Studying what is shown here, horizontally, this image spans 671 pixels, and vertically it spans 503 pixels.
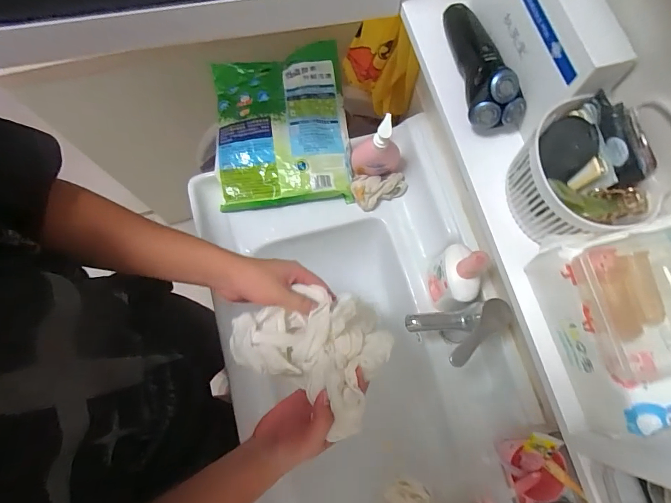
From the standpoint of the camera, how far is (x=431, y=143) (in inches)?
29.40

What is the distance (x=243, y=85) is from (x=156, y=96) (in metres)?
0.185

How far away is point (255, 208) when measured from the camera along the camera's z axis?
750 millimetres

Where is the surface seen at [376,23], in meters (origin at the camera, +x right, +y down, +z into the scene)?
(0.077, -0.423, 0.731)

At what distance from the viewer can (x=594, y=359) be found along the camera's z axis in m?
0.303

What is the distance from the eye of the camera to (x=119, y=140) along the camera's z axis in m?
0.833

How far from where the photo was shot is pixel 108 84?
80.2 cm

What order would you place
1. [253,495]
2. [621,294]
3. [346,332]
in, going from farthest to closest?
1. [346,332]
2. [253,495]
3. [621,294]

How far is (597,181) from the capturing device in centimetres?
32.1

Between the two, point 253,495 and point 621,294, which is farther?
point 253,495

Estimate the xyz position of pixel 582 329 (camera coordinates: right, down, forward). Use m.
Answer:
(0.199, 0.063, 0.308)

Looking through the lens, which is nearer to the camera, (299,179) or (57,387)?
(57,387)

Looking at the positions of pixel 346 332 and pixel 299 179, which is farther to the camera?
pixel 299 179

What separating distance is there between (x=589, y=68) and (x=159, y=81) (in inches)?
30.98

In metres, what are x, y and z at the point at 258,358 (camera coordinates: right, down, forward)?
(-0.090, 0.126, 0.472)

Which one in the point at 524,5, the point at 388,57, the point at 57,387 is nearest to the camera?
the point at 57,387

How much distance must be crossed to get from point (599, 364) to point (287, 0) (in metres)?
0.467

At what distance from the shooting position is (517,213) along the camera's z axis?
0.384m

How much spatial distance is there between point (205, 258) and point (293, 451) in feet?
0.793

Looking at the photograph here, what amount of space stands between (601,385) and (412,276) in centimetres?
47.1

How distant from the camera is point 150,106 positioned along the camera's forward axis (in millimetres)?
834

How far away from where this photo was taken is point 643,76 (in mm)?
311

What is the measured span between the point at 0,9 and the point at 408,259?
650mm
